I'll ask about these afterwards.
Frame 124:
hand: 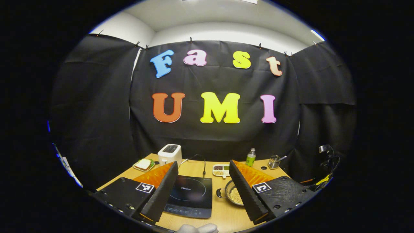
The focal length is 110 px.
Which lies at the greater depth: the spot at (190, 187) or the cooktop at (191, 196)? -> spot at (190, 187)
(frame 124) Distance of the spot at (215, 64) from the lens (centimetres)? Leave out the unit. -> 80.7
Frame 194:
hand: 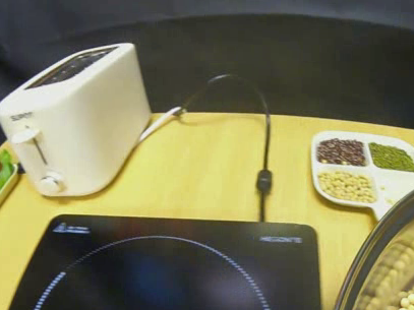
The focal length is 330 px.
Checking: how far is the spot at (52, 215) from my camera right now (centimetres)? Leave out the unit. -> 38.5
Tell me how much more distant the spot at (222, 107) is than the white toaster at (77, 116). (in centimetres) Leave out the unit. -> 23.4
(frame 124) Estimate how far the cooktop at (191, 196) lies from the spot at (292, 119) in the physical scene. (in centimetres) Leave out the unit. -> 114.8
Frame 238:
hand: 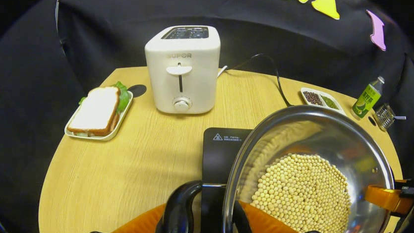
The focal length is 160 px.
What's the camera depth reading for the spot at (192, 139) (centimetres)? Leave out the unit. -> 27.0
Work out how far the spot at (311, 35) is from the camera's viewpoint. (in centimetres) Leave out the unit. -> 40.6
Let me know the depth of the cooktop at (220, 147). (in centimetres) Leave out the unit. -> 21.0
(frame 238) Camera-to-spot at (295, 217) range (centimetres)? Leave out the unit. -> 13.6
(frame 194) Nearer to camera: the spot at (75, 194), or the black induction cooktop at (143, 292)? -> black induction cooktop at (143, 292)
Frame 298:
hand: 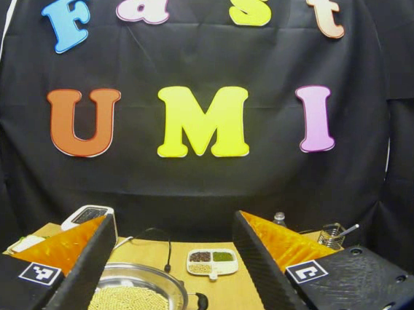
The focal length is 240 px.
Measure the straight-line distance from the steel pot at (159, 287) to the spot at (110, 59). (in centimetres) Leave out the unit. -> 85.2
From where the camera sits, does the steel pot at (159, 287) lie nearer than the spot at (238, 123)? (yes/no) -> Yes.
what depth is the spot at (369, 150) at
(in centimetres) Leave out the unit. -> 88.2
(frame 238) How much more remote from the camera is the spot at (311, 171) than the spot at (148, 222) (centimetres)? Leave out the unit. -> 10.2
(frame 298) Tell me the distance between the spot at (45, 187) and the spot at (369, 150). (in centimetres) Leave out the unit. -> 140.9
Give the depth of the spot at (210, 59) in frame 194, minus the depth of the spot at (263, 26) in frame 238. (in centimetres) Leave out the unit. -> 15.6
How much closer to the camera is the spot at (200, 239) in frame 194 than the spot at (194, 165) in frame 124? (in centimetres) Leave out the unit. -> 43.9
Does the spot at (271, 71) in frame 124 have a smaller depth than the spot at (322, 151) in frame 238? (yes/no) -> No.
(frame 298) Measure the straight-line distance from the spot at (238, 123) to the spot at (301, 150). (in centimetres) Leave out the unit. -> 28.3
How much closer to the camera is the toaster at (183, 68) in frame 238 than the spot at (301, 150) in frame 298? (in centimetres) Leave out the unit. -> 63.5
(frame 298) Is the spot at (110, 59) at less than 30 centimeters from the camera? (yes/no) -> No.
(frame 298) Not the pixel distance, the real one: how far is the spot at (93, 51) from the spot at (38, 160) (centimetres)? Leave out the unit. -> 55.4
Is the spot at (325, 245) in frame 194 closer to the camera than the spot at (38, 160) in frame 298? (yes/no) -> Yes.
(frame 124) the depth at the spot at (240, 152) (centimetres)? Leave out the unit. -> 85.8
